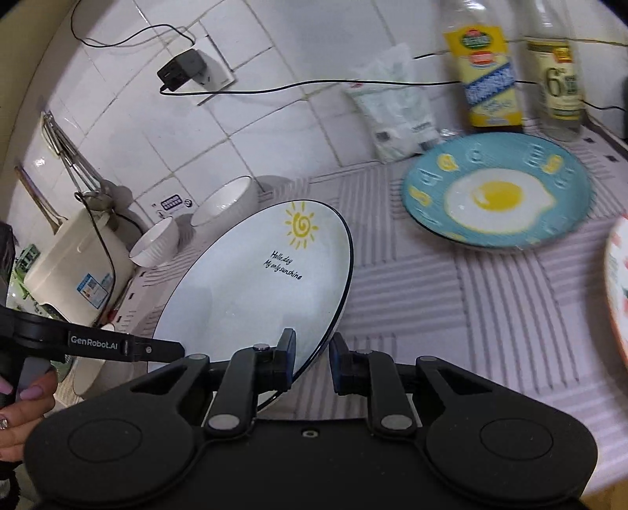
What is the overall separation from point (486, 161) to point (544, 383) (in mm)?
253

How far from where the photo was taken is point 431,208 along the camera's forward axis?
0.264 m

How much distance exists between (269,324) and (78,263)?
513 mm

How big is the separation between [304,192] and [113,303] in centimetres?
47.0

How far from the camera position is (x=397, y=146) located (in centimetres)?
35.1

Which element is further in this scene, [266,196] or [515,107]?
[266,196]

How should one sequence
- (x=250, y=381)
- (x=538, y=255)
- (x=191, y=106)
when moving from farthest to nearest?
(x=191, y=106)
(x=538, y=255)
(x=250, y=381)

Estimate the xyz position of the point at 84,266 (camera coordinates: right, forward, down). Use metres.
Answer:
(-0.461, 0.474, -0.011)

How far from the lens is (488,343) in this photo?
0.166 metres

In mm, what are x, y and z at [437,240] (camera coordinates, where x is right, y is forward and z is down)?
(117, 249, -29)

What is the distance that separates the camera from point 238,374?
0.080m

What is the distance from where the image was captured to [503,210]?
22.5 cm

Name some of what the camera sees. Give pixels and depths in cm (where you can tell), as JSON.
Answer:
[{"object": "cream appliance", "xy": [70, 266], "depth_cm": 44.4}, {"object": "pink patterned plate", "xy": [617, 294]}, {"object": "white bag", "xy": [396, 106], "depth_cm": 31.3}]

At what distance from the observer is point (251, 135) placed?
434 millimetres

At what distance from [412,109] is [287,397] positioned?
0.348 meters

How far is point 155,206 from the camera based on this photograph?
22.75 inches

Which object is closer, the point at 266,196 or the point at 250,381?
the point at 250,381

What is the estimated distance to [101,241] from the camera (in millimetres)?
493
